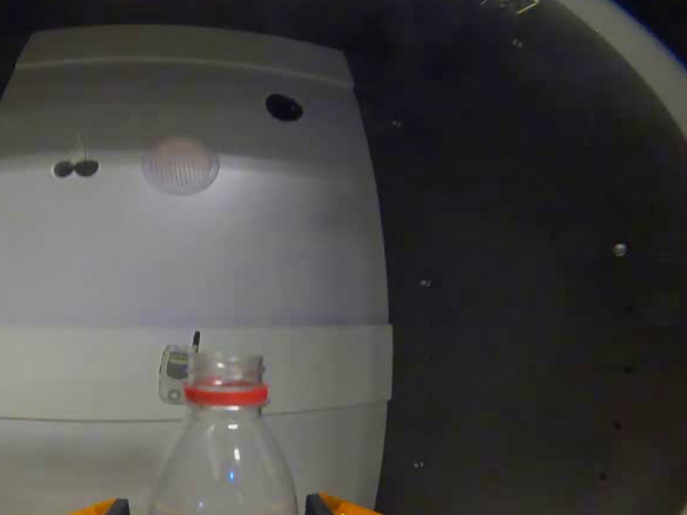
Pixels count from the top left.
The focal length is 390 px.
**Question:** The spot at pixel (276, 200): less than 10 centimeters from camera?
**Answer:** No

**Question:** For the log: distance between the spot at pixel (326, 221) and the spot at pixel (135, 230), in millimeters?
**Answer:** About 155 millimeters

